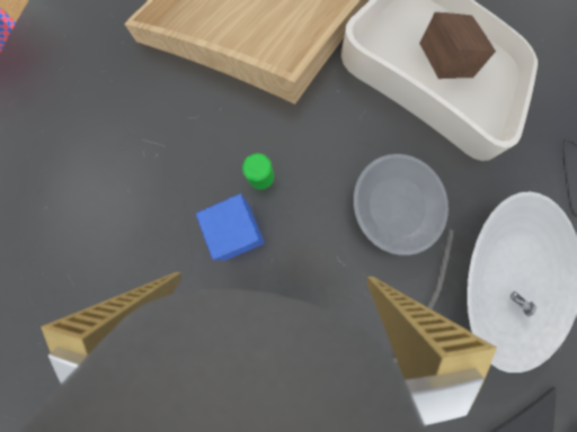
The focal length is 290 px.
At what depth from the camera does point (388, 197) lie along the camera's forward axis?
21.7 cm

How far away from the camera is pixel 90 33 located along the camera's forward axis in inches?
10.64

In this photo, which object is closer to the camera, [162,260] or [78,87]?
[162,260]

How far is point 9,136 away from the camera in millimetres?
251

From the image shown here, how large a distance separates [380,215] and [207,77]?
0.199 meters

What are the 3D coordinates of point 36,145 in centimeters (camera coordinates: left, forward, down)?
(29.9, 24.4, -8.4)

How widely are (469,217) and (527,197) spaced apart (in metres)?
0.060

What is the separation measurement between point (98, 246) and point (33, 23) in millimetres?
490

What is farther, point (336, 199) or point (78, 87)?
point (78, 87)

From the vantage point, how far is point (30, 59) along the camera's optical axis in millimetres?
274

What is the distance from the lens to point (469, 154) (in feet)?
0.734

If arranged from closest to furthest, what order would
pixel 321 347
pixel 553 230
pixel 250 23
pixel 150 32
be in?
pixel 321 347 < pixel 553 230 < pixel 150 32 < pixel 250 23

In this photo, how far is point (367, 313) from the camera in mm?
207

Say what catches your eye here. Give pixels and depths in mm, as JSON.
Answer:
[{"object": "cylinder", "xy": [258, 171], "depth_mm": 200}, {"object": "tray", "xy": [475, 96], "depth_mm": 232}, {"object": "bowl", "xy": [400, 204], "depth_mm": 216}, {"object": "bolt", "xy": [523, 304], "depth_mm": 188}, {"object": "block", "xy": [230, 228], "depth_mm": 187}]

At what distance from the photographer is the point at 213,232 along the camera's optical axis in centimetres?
18.7

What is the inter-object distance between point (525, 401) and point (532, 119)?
11.96 inches

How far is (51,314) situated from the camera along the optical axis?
21.2 cm

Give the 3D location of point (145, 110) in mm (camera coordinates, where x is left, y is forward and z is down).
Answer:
(137, 242, -101)
